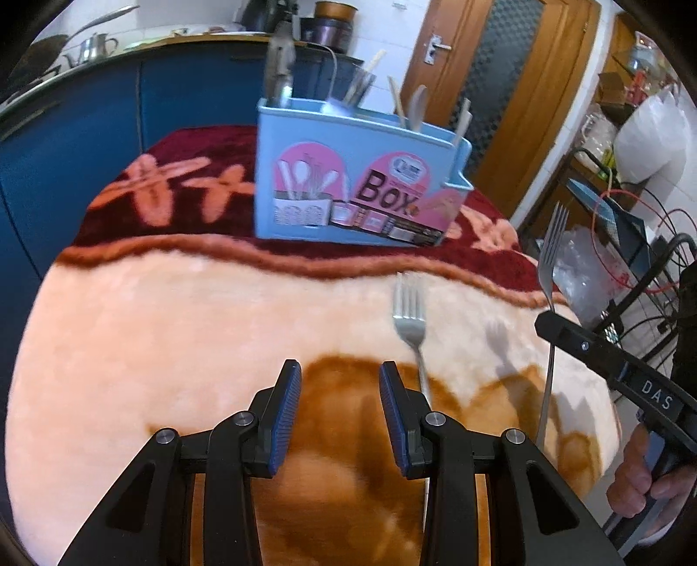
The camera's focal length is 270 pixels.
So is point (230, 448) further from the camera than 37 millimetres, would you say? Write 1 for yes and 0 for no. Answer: 1
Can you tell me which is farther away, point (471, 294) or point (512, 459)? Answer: Point (471, 294)
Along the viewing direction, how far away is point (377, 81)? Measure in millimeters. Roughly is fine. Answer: 1124 millimetres
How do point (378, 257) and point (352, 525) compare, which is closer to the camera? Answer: Point (352, 525)
